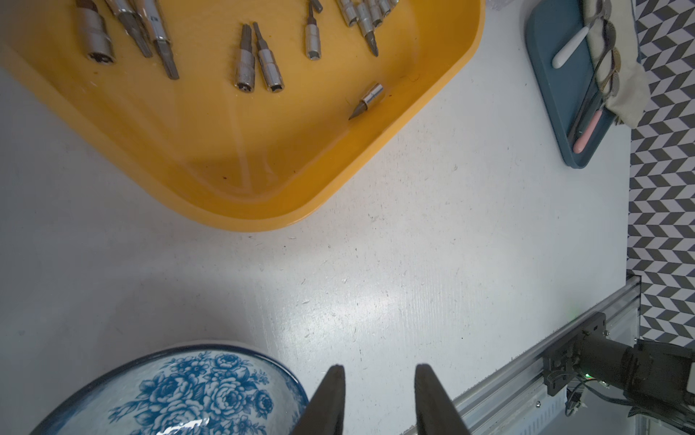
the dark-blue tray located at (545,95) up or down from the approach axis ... up
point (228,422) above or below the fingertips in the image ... below
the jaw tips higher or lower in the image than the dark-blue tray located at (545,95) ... lower
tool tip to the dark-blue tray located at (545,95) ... 427mm
